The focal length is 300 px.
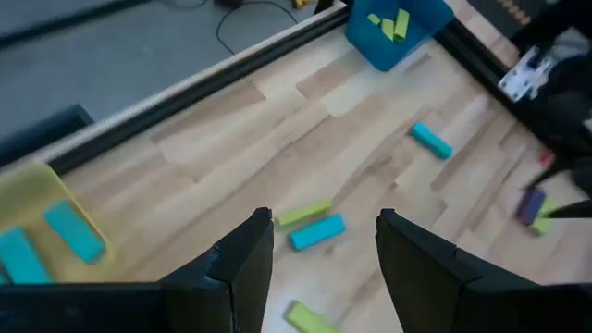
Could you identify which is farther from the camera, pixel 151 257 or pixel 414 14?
pixel 414 14

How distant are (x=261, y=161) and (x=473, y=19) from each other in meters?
0.608

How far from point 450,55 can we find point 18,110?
150.0 centimetres

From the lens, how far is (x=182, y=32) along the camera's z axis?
4.821 feet

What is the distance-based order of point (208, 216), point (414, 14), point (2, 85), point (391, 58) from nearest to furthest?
point (208, 216) < point (391, 58) < point (414, 14) < point (2, 85)

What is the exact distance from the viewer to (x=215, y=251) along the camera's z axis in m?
0.072

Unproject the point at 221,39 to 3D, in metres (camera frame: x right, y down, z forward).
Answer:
(-0.390, -0.660, 1.510)

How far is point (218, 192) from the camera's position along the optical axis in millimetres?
391

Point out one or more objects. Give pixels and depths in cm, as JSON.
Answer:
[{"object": "yellow tray", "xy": [38, 200], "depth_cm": 32.9}]

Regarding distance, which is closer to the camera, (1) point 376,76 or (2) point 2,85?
(1) point 376,76

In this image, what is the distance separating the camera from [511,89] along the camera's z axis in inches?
23.06

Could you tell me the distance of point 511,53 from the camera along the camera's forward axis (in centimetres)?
66.1

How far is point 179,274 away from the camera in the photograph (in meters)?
0.061

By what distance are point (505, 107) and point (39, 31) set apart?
175.9 centimetres

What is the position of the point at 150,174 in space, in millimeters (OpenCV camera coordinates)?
(-188, 6, 377)

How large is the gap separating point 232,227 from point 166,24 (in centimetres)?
145.6

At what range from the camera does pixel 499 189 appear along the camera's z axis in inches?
20.24

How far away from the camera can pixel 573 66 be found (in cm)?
48.0
